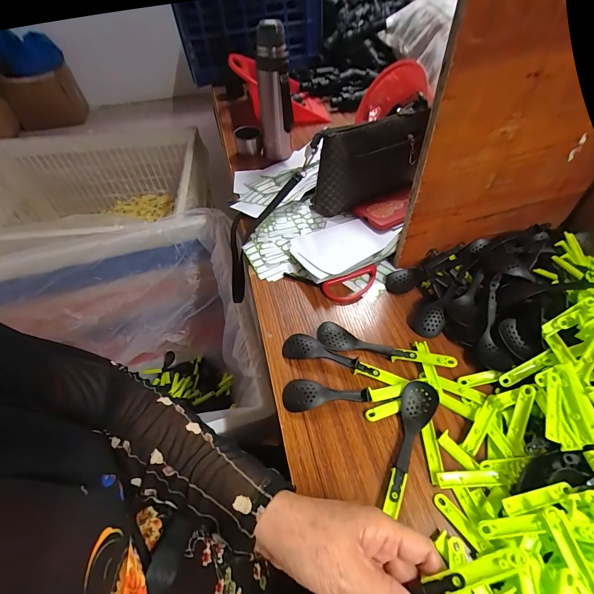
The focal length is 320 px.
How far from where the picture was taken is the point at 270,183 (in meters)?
0.66

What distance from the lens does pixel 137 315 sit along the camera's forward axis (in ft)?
3.32

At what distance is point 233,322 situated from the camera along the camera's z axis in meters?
0.75

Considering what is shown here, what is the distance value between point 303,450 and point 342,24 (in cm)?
123.0

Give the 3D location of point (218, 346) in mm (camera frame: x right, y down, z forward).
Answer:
(-286, 181, 1149)

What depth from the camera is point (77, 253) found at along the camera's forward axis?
2.990ft

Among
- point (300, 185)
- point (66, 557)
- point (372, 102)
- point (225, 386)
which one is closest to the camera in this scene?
point (66, 557)

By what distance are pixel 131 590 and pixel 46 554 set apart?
0.12m

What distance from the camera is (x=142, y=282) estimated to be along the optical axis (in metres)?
0.98

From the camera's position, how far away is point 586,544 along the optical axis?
0.28 metres

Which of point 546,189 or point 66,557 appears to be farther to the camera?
point 546,189

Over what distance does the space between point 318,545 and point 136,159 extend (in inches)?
66.58

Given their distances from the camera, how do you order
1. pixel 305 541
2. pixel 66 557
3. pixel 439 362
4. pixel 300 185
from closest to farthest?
1. pixel 66 557
2. pixel 305 541
3. pixel 439 362
4. pixel 300 185

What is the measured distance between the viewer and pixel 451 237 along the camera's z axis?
495mm

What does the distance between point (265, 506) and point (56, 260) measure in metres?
0.97

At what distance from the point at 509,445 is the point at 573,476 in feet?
0.18

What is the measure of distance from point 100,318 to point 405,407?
0.90m

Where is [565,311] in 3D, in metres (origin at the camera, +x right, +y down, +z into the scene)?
(0.335, 0.018, 0.394)

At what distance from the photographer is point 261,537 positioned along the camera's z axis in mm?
238

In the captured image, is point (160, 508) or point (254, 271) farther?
point (254, 271)

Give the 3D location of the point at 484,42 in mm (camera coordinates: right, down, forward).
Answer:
(180, -245, 302)

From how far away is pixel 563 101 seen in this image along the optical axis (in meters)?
0.37

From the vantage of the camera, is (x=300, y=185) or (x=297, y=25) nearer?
(x=300, y=185)
